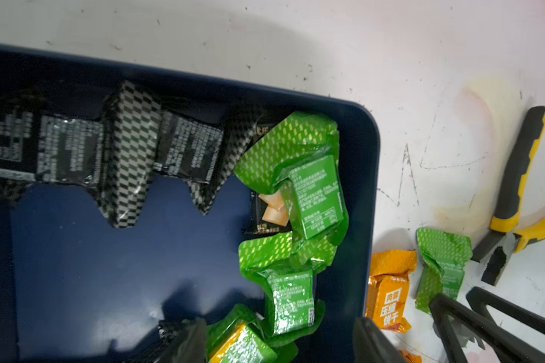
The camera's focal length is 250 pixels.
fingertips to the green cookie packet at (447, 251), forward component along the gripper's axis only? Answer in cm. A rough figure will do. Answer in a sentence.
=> Only counting the approach direction, the green cookie packet at (447, 251) is forward of the fingertip plane by 13 cm.
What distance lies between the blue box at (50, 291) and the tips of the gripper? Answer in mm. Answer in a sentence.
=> The blue box at (50, 291) lies roughly 137 mm from the fingertips.
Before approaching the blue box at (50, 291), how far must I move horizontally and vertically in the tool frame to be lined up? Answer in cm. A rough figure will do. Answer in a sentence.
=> The alignment correction needed for the blue box at (50, 291) in the tool frame is 13 cm to the left and 2 cm down.
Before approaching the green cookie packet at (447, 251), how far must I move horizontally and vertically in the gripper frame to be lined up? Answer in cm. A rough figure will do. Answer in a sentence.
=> To line the gripper up with the green cookie packet at (447, 251) in its own frame, it should move 16 cm to the right and 7 cm down.
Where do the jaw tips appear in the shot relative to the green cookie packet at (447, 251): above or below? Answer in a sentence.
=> In the shot, the jaw tips are below the green cookie packet at (447, 251).
